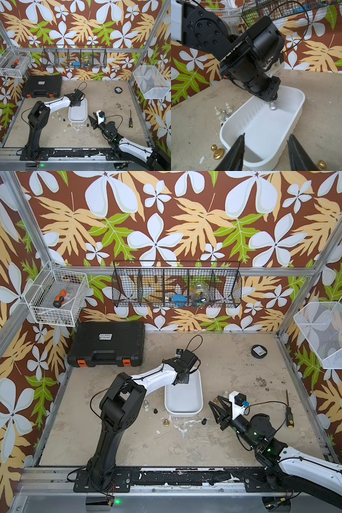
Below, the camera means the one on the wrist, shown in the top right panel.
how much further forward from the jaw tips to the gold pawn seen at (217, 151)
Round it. about 9 cm
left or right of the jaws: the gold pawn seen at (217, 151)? left
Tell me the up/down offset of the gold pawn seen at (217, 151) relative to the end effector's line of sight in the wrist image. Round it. down 17 cm
